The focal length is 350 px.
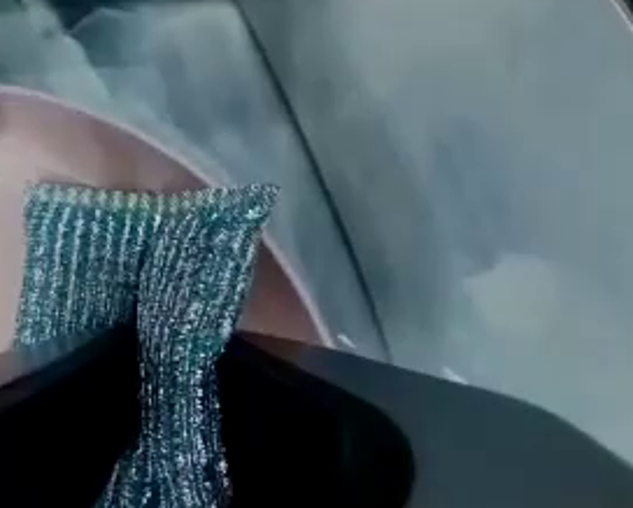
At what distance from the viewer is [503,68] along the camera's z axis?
84mm

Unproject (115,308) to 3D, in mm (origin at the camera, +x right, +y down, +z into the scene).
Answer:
(-64, 21, 106)

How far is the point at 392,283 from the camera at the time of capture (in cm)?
14.6

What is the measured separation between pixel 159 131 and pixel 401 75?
95 mm

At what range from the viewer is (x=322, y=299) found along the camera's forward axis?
15.3 cm

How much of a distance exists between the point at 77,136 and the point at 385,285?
0.413ft

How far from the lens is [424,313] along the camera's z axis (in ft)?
0.451

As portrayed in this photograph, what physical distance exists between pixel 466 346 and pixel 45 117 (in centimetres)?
15.5

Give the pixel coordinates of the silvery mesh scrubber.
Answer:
[140,252]

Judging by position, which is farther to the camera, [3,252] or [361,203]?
[361,203]

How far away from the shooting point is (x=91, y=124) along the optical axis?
0.084 metres

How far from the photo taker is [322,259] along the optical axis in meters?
0.156

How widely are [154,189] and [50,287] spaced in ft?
0.169

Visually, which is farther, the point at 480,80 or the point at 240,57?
the point at 240,57

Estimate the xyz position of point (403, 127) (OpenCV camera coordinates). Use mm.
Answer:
(30, -40, 116)

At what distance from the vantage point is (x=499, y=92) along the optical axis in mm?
87

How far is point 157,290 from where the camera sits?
0.105 m

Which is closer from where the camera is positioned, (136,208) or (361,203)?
(136,208)
